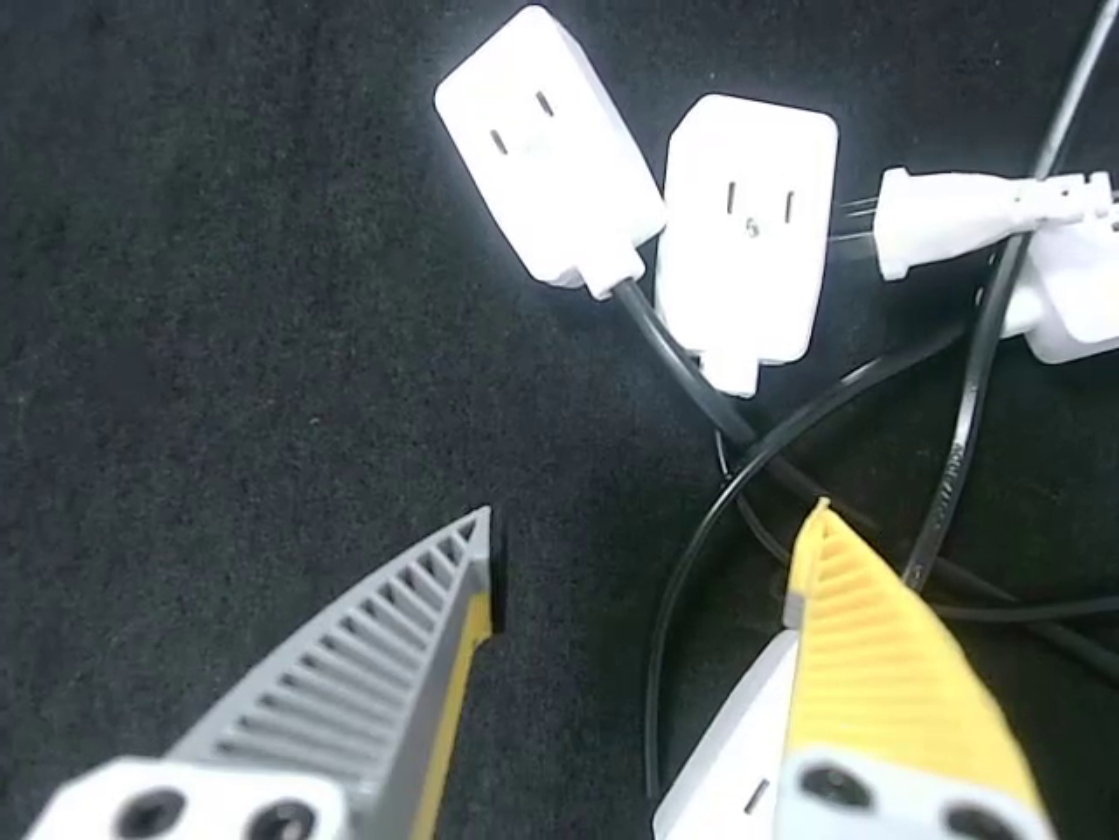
the white plug @ (556,167) major axis length	54 millimeters
the white plug @ (556,167) depth value	155 millimeters
